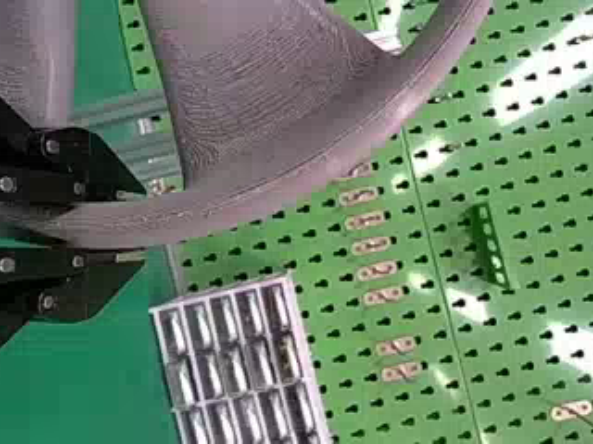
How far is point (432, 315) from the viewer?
0.763 metres

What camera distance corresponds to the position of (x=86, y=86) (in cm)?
62.1

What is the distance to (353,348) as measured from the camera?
0.767 m

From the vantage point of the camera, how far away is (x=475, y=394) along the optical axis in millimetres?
752

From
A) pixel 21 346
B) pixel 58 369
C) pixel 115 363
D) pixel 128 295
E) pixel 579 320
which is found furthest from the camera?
pixel 579 320

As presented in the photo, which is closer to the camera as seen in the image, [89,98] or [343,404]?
[89,98]

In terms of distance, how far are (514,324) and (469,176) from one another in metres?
0.299

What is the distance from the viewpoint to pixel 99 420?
17.97 inches

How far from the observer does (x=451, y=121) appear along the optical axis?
77.8cm

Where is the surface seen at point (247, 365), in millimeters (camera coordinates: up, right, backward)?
(-222, -76, -618)

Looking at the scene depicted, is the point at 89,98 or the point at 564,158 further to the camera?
the point at 564,158

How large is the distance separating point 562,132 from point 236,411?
0.791m

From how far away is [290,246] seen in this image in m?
0.783

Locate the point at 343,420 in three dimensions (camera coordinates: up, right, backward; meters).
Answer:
(-0.383, 0.091, -0.760)

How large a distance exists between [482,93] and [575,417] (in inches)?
25.55

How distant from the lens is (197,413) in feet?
2.043

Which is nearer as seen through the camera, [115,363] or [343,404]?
[115,363]

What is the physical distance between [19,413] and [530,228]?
82.5 centimetres

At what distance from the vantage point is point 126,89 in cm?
77.2

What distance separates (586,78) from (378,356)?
0.682m

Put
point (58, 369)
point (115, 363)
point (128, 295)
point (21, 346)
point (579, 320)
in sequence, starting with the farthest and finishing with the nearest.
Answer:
point (579, 320), point (128, 295), point (115, 363), point (58, 369), point (21, 346)

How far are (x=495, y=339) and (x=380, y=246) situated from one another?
284mm

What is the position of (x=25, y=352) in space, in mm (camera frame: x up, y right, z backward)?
(-122, -253, -374)
